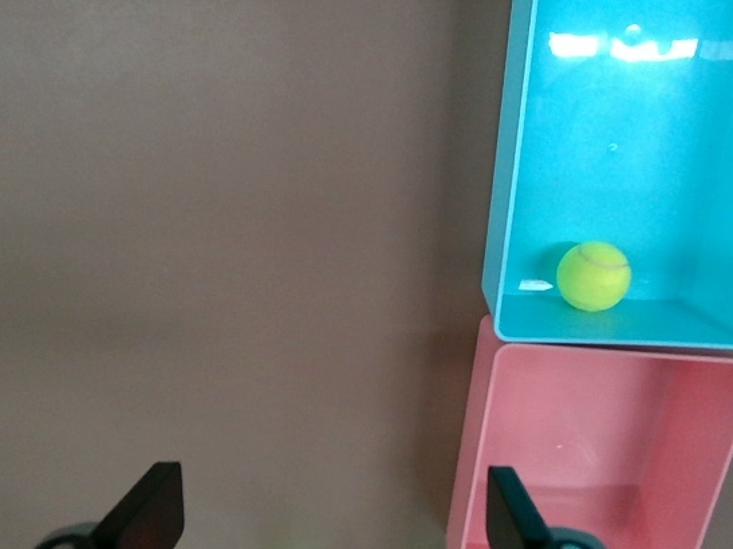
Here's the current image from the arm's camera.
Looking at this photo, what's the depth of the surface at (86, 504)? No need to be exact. 61 cm
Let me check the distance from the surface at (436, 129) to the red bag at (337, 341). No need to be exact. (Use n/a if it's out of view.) n/a
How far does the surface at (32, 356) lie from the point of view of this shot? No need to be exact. 56 cm
